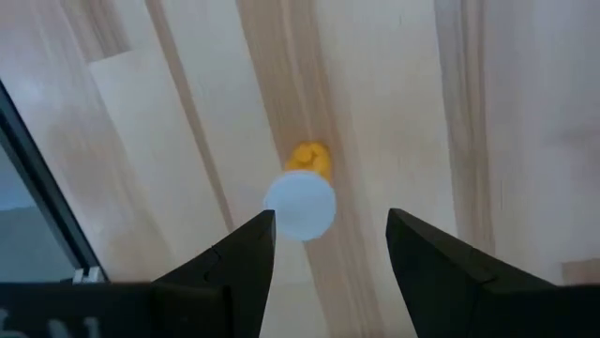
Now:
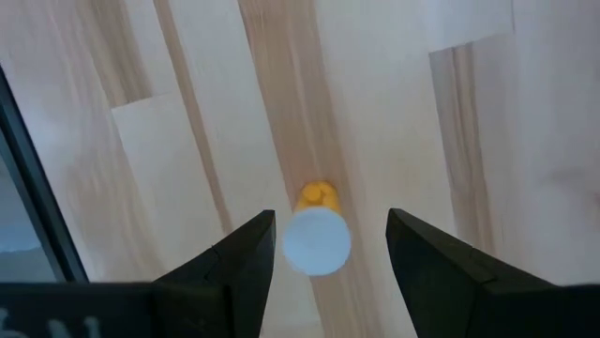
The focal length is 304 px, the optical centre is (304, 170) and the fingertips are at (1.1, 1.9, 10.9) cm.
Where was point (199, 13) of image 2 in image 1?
out of view
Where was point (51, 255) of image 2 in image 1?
[53, 227]
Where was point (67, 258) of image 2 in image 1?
[68, 226]
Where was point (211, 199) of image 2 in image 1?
[199, 158]
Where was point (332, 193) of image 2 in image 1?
[323, 153]
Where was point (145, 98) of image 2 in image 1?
[123, 51]
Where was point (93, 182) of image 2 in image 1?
[78, 139]
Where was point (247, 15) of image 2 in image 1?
out of view
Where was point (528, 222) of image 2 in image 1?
[529, 185]
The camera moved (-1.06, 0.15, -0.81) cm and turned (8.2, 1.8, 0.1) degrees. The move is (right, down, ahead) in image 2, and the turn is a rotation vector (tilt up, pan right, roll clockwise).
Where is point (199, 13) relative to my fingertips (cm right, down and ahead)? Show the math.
In image 1: out of view, so can't triangulate
Depth by eye ≈ 15.9 cm
Right of the camera = (x - centre x) * depth / focal length = (199 - 304) * 15.9 / 304 = -5.5 cm
Down from the camera = (y - centre y) * depth / focal length = (13 - 170) * 15.9 / 304 = -8.2 cm
From the fingertips = (right, down, depth) - fingertips = (-5.5, -8.2, 15.9) - (1.1, 1.9, 10.9) = (-6.6, -10.1, 5.0) cm
Between the fingers? no
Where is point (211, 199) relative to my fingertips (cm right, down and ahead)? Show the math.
In image 1: (199, 158)
Lens distortion: small
Corrected for the turn = (199, 158) rotated by (-8.2, -1.8, -0.1) degrees = (188, 202)
Disparity in x = 188 - 211 = -23 px
Pixels from centre = 188 - 304 = -116 px
Depth = (focal length * move right - pixels from centre * move ahead) / disparity = (304 * (-1.06) - (-116) * (-0.81)) / (-23) = (-322.24 - 93.96) / (-23) = -416.2 / (-23) = 18.1 cm
Right of the camera = (x - centre x) * depth / focal length = (211 - 304) * 18.1 / 304 = -5.5 cm
Down from the camera = (y - centre y) * depth / focal length = (199 - 170) * 18.1 / 304 = 1.7 cm
From the fingertips = (right, down, depth) - fingertips = (-5.5, 1.7, 18.1) - (1.1, 1.9, 10.9) = (-6.6, -0.2, 7.2) cm
Between the fingers? no
